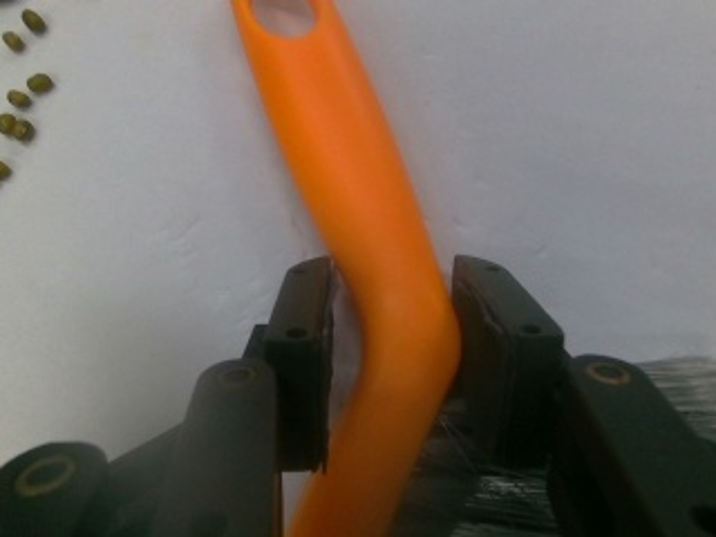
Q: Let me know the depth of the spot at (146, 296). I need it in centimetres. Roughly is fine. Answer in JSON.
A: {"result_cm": 11}
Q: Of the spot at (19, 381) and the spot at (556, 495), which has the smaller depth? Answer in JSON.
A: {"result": "spot at (556, 495)"}
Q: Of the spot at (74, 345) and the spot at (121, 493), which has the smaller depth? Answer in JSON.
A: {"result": "spot at (121, 493)"}
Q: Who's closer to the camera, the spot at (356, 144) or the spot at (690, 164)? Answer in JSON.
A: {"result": "spot at (356, 144)"}
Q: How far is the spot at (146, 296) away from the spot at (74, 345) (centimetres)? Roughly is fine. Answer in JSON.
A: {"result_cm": 2}
